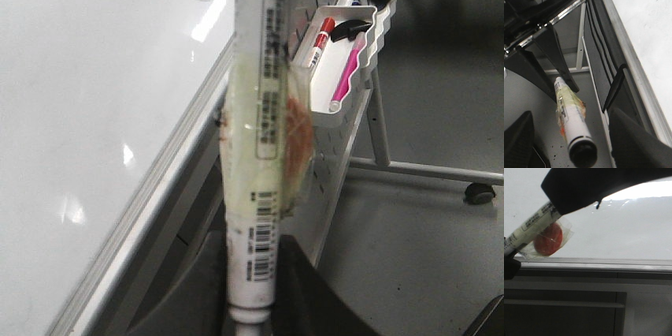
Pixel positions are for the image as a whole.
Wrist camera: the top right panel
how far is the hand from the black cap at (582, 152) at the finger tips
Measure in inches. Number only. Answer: 1.3
